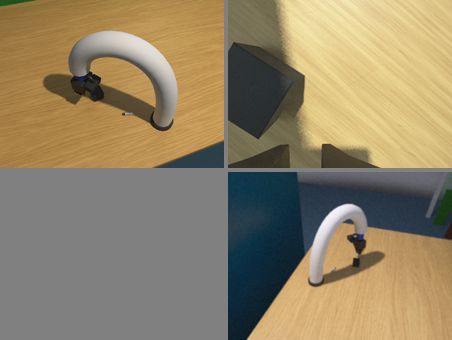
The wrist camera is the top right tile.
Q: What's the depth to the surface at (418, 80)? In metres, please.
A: About 0.162 m
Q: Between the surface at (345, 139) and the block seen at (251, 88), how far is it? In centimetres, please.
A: About 8.8 cm
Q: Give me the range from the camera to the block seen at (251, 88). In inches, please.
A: About 4.5 in
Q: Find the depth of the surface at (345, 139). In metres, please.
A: About 0.166 m
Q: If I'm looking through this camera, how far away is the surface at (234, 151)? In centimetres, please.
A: About 16.5 cm
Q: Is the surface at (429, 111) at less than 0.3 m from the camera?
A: Yep
